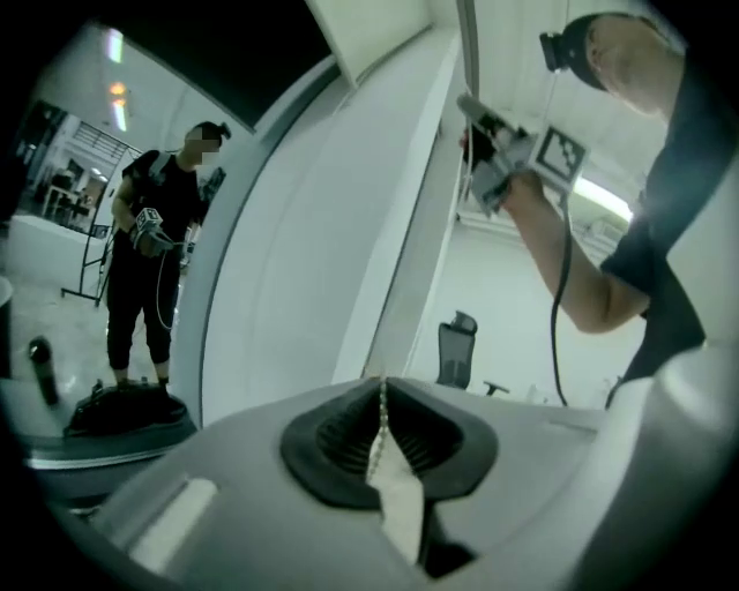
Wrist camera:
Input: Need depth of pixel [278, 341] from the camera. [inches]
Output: It's about 8.4 inches away.
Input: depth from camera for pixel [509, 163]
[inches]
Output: It's 6.8 inches away.
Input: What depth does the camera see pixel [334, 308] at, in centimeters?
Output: 19.6 centimeters.
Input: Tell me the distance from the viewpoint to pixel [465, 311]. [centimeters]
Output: 211.5 centimeters.
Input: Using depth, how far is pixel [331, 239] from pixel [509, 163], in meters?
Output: About 0.271 meters, straight-line.
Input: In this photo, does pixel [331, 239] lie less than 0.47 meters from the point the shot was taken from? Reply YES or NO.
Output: YES
